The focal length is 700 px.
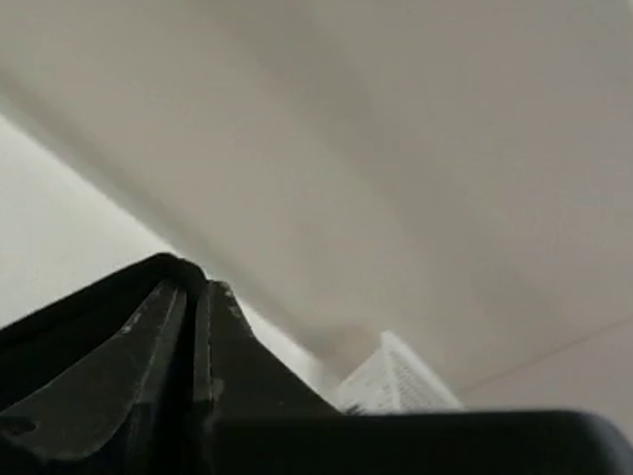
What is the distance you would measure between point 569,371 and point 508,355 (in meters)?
0.083

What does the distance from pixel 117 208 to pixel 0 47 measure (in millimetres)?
211

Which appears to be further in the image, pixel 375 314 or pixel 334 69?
pixel 375 314

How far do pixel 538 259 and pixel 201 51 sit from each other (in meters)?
0.518

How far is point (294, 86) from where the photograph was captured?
2.362ft

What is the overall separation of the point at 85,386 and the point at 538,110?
2.469ft

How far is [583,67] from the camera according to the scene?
0.743 metres

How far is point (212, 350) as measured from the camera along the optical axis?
0.325ft

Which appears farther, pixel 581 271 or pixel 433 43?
pixel 581 271

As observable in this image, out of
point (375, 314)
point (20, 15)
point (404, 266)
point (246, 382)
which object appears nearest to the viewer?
point (246, 382)

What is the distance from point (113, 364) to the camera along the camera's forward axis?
9.2 centimetres

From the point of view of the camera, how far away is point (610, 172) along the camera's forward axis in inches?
33.38

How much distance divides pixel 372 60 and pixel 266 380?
2.139 ft

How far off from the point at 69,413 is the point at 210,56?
0.644 meters

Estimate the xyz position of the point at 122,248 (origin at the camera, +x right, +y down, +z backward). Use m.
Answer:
(-0.207, 0.012, -0.729)

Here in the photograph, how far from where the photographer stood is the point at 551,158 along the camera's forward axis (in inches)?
32.40

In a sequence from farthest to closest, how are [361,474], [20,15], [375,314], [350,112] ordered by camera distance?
1. [375,314]
2. [350,112]
3. [20,15]
4. [361,474]

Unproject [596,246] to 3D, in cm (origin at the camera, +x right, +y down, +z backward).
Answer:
(34.6, 1.0, -93.3)

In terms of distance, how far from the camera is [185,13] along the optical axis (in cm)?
64.8

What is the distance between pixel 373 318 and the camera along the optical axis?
3.275ft

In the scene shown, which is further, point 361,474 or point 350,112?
point 350,112

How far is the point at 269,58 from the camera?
69.3cm

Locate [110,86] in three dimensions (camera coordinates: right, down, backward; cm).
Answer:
(-21.2, -15.5, -69.4)
